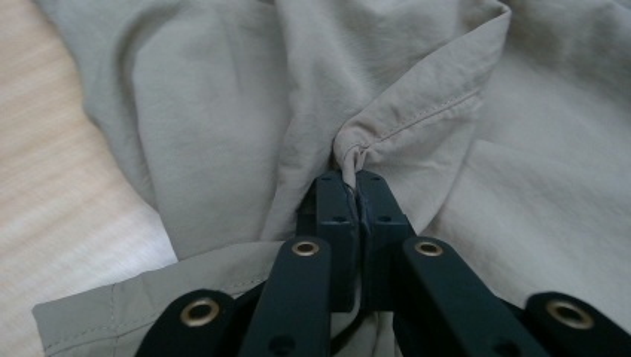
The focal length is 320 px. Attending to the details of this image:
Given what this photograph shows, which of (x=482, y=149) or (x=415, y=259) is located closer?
(x=415, y=259)

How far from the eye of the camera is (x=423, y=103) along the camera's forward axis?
0.12 metres

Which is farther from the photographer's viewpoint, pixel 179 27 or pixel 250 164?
pixel 179 27

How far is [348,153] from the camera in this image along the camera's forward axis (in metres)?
0.11

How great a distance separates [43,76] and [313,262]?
0.16 metres

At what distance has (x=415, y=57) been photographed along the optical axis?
14.0cm

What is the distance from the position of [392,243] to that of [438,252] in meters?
0.01

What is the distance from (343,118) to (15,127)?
0.444 feet

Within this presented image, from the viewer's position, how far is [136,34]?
142 mm

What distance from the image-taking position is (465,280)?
61 mm

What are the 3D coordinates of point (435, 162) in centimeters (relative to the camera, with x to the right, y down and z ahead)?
(4.8, -0.6, 13.0)

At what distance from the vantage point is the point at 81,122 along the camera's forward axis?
0.13 m

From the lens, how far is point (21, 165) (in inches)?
4.95

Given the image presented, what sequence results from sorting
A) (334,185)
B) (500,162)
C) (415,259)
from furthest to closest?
(500,162)
(334,185)
(415,259)

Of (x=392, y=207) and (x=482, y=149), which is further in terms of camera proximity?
(x=482, y=149)

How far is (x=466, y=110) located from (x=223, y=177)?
100 millimetres

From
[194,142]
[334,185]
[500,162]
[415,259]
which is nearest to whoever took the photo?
[415,259]

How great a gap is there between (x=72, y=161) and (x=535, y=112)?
0.22 m

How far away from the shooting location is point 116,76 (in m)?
0.13

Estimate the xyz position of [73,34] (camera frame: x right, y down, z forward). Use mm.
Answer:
(-108, -64, 142)

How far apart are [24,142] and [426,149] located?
162 millimetres

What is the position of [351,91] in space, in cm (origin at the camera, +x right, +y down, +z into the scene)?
(1.4, -3.4, 12.6)

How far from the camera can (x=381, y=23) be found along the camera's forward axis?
137 mm
